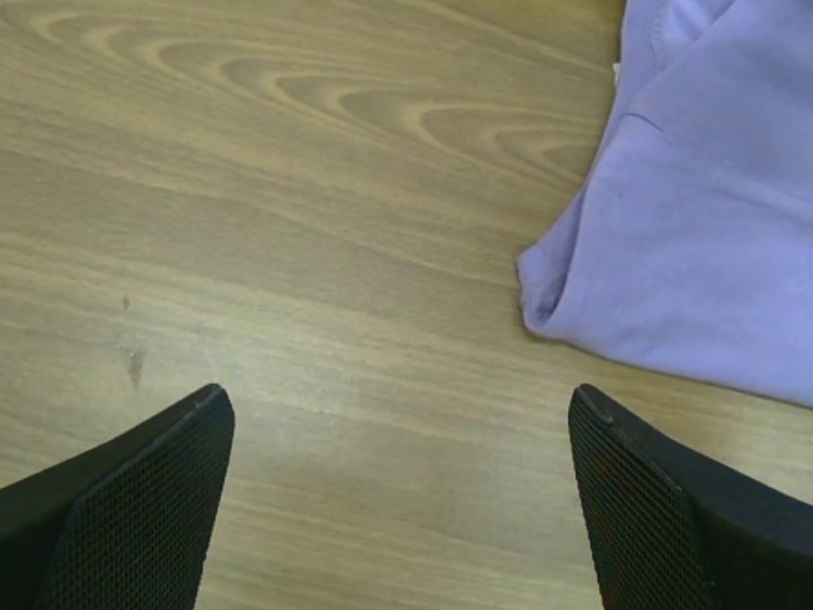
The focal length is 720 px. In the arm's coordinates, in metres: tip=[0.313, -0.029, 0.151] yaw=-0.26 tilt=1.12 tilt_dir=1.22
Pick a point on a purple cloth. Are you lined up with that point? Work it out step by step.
Purple cloth: at (777, 232)
Spot straight below the gripper: (350, 441)
Offset right in the picture ~ 0.190 m
Offset up in the picture ~ 0.093 m
Picture right, in the arm's axes = (cos(yaw), sin(yaw)) = (cos(-0.26), sin(-0.26)) = (0.966, -0.257)
Picture up, in the arm's axes = (-sin(yaw), cos(yaw)) = (0.257, 0.966)
Move = offset right * picture right + offset up * picture up = 0.190 * (0.966, -0.257) + 0.093 * (0.257, 0.966) = (0.207, 0.041) m
Goal = tip + move = (0.313, -0.029) + (0.207, 0.041) = (0.520, 0.012) m
Distance to move = sqrt(0.207**2 + 0.041**2) = 0.211 m
Lined up (within 0.02 m)? 0.211 >= 0.02, so no
